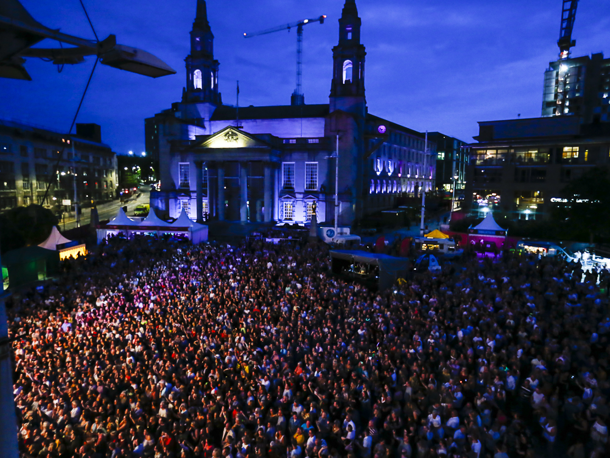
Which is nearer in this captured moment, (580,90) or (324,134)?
(324,134)

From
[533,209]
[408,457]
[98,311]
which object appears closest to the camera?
[408,457]

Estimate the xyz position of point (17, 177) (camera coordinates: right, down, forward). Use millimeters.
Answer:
(-29146, -5234, 40344)

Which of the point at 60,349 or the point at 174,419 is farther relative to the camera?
the point at 60,349

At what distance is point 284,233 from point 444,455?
26585 millimetres

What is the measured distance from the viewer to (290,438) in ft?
27.7

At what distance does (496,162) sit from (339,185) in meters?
18.8

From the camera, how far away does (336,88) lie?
4926cm

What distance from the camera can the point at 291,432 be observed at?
8.42 metres

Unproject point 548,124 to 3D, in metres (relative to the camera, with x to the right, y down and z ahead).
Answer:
(28.54, -12.21, 46.19)

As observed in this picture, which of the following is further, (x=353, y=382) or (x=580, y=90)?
(x=580, y=90)

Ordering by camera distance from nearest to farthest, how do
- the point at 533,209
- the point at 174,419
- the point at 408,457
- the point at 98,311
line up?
the point at 408,457
the point at 174,419
the point at 98,311
the point at 533,209

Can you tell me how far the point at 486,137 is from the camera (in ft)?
160

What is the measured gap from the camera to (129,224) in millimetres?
32311

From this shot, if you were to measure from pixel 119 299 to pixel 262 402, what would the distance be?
9.97 metres

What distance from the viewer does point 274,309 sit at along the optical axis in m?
14.4

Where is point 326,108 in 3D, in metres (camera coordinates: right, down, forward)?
(2.92, -16.34, 53.82)

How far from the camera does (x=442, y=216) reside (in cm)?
6021

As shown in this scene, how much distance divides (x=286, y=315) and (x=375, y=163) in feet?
157

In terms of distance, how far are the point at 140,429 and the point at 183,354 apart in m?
3.07

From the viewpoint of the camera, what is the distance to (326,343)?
38.1 ft

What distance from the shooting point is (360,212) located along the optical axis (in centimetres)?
5158

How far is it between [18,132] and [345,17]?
35.8m
